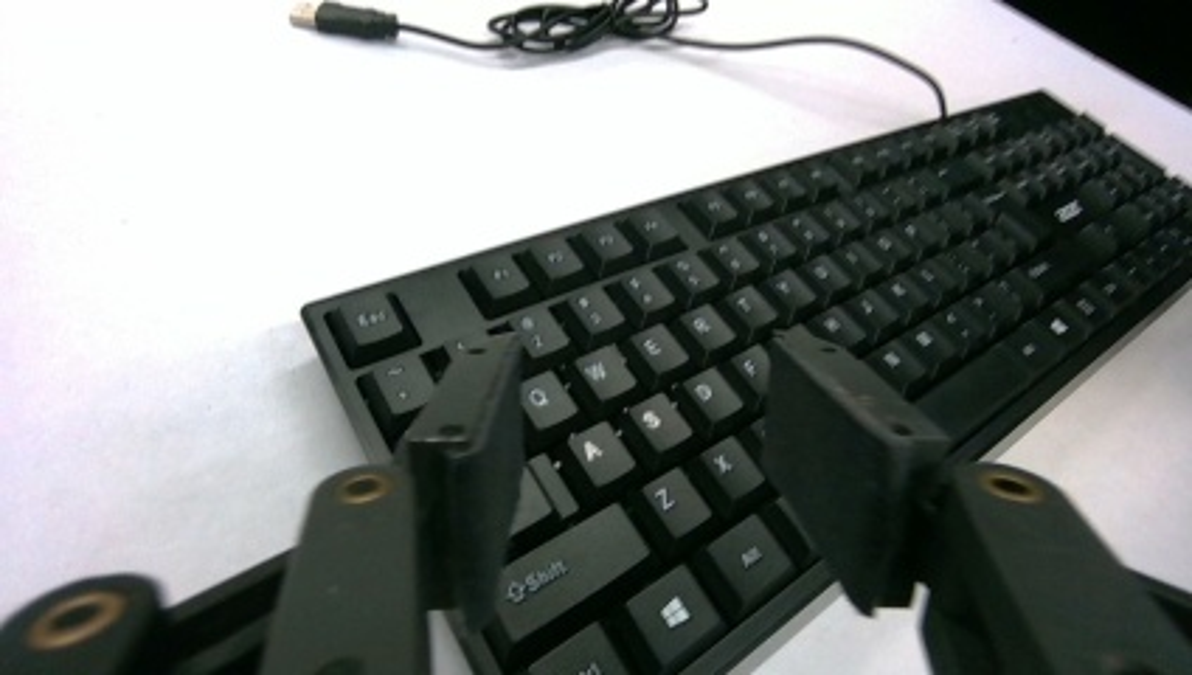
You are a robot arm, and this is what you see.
What's the z-distance of the letter key at (656, 423) from the camera, in mm?
157
How far should the jaws open to grab the letter key at (656, 423), in mm?
15
